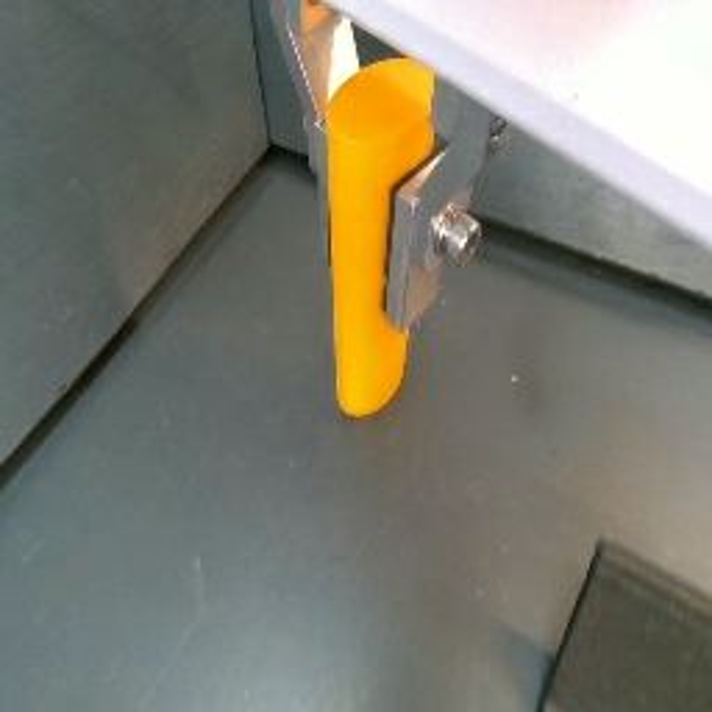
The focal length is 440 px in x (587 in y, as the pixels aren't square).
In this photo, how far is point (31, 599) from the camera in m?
0.158

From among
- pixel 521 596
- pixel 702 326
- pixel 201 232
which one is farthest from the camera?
pixel 201 232

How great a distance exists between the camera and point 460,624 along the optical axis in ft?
0.478

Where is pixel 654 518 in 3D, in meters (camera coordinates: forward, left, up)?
(0.158, -0.112, -0.044)

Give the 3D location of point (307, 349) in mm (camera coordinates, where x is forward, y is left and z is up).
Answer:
(205, 19, 4)

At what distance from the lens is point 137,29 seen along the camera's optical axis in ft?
0.737

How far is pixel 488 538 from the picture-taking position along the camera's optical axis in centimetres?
15.8

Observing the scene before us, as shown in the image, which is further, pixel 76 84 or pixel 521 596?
pixel 76 84

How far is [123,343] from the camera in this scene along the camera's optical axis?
8.42 inches

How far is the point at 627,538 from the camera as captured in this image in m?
0.155

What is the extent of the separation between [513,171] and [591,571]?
0.495ft

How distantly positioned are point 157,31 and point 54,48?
0.170 ft

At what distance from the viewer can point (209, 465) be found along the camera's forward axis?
17.9 centimetres

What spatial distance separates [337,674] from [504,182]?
0.183m

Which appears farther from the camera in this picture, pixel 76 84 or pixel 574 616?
pixel 76 84

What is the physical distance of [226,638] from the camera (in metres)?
0.148

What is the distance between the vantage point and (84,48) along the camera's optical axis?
208 mm

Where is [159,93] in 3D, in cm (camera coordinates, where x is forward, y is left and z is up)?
(23.0, 10.0, 10.6)

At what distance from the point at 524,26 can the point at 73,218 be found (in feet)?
0.668

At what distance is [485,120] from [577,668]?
0.115 meters

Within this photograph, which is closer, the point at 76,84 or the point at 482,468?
the point at 482,468

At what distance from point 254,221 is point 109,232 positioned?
76mm

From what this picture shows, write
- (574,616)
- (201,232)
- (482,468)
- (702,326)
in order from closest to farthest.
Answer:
1. (574,616)
2. (482,468)
3. (702,326)
4. (201,232)
